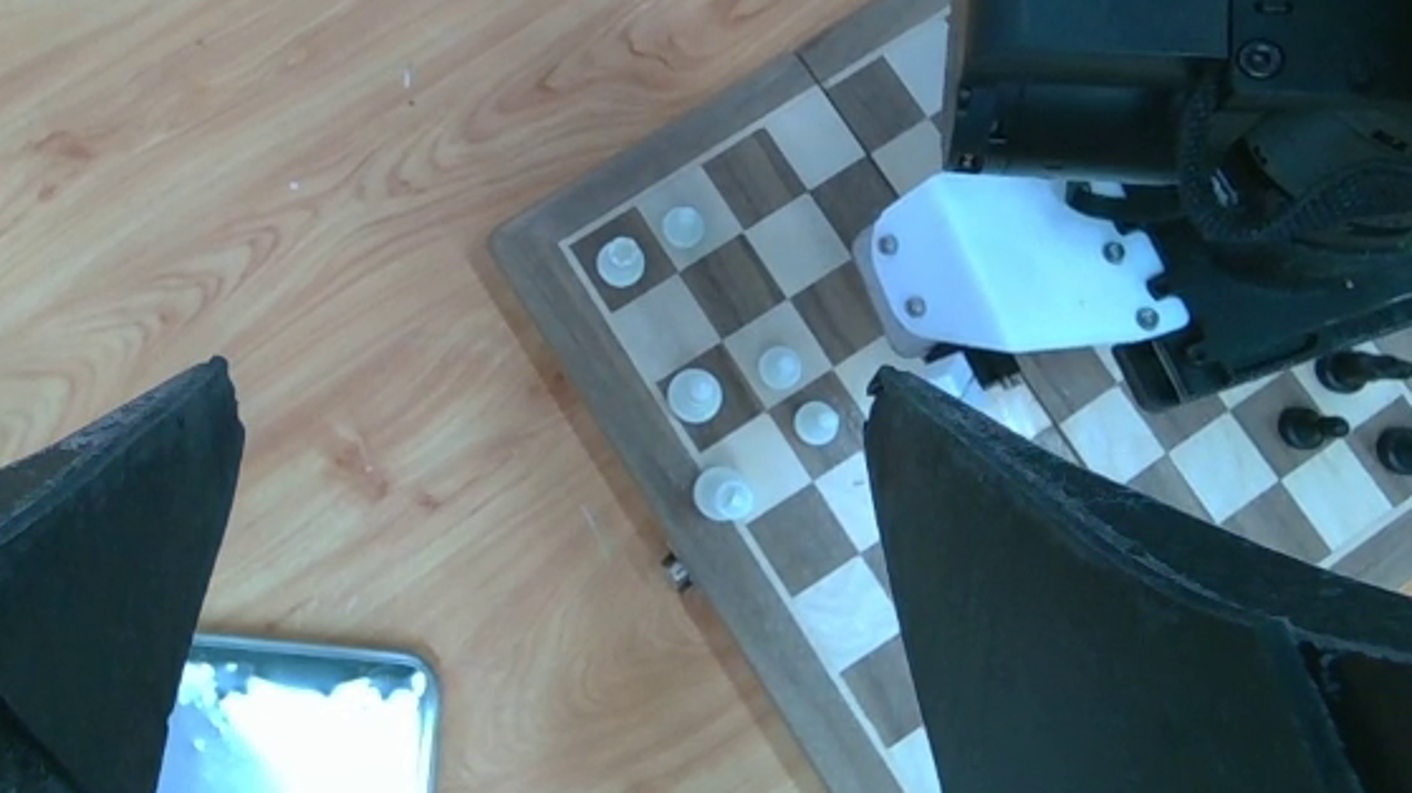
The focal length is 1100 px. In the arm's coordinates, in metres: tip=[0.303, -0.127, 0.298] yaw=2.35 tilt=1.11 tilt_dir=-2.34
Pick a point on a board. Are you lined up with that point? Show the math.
Board: pixel (807, 147)
Spot straight below the gripper: (583, 466)
Error right in the image ≈ 0.086 m
Error up in the image ≈ 0.121 m
Image right, in the arm's axes = (cos(yaw), sin(yaw)) = (cos(2.35), sin(2.35)) = (-0.703, 0.711)
Image up, in the arm's axes = (-sin(yaw), cos(yaw)) = (-0.711, -0.703)
Move = error right * image right + error up * image up = 0.086 * (-0.703, 0.711) + 0.121 * (-0.711, -0.703) = (-0.146, -0.024) m
Target = tip + move = (0.303, -0.127) + (-0.146, -0.024) = (0.157, -0.151) m
Distance to move = sqrt((-0.146)^2 + (-0.024)^2) = 0.148 m
Lined up (within 0.02 m)? 0.148 >= 0.02, so no
